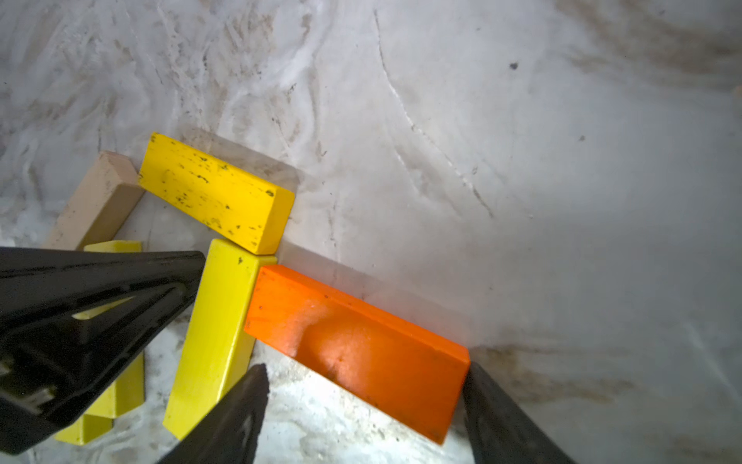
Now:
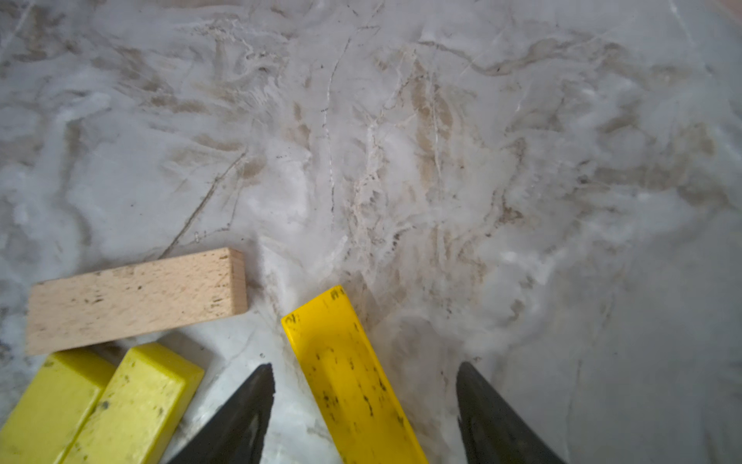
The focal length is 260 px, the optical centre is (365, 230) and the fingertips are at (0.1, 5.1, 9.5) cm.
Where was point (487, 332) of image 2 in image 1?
[292, 60]
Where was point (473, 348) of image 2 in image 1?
[286, 82]
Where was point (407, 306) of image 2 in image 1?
[231, 96]
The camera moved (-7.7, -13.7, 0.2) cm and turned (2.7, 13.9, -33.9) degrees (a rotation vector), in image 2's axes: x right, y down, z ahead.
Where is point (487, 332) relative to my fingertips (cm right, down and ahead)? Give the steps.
In image 1: (292, 60)
Lens distortion: small
Without the rotation = (292, 60) rotated by (-2.7, -13.9, 33.9) degrees = (337, 39)
Disparity in y = 39 - 332 = -293 px
Pixels from centre = 39 - 230 = -191 px
Depth = (focal length * move down - pixels from centre * move ahead) / disparity = (260 * (-13.7) - (-191) * 0.2) / (-293) = (-3562 - (-38.2)) / (-293) = -3523.8 / (-293) = 12.0 cm
Right of the camera ≈ 5.6 cm
Down from the camera ≈ 4.4 cm
Offset = (right, down, depth) - fingertips = (5.6, 4.4, 12.0) - (0.1, 5.1, 9.5) = (5.5, -0.7, 2.5) cm
Is that point where the fingertips would close? no
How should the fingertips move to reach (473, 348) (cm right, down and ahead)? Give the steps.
In image 1: (286, 82)
Lens distortion: small
Without the rotation = (286, 82) rotated by (-2.7, -13.9, 33.9) degrees = (319, 51)
Disparity in y = 51 - 348 = -297 px
Pixels from centre = 51 - 230 = -179 px
Depth = (focal length * move down - pixels from centre * move ahead) / disparity = (260 * (-13.7) - (-179) * 0.2) / (-297) = (-3562 - (-35.8)) / (-297) = -3526.2 / (-297) = 11.9 cm
Right of the camera ≈ 5.0 cm
Down from the camera ≈ 5.0 cm
Offset = (right, down, depth) - fingertips = (5.0, 5.0, 11.9) - (0.1, 5.1, 9.5) = (4.9, -0.1, 2.4) cm
Is that point where the fingertips would close? no
